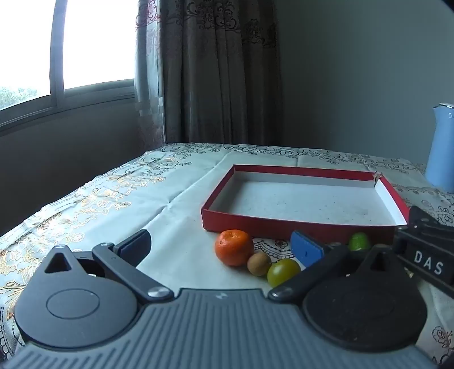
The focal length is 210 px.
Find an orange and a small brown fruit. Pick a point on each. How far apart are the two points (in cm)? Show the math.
Orange: pixel (234, 246), depth ≈ 22.0 cm
Small brown fruit: pixel (259, 263), depth ≈ 20.6 cm
Gap across the image ≈ 2.9 cm
Depth gap = 22.0 - 20.6 = 1.4 cm
Distance = sqrt(gap across the image^2 + depth gap^2) = sqrt(2.9^2 + 1.4^2) = 3.2 cm
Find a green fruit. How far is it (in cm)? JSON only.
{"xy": [358, 242], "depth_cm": 19.9}
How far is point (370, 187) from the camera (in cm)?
36.0
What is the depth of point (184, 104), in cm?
82.1
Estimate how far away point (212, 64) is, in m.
0.856
